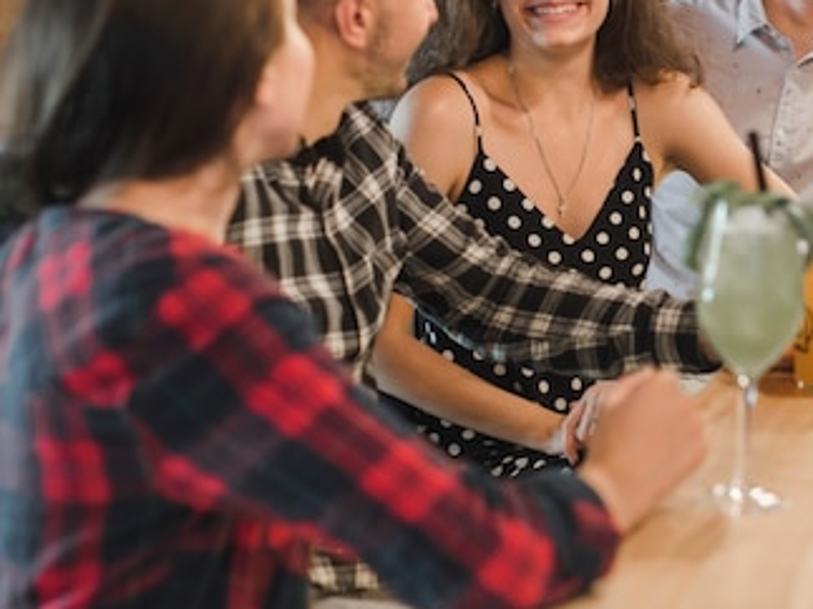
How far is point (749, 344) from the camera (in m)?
1.711
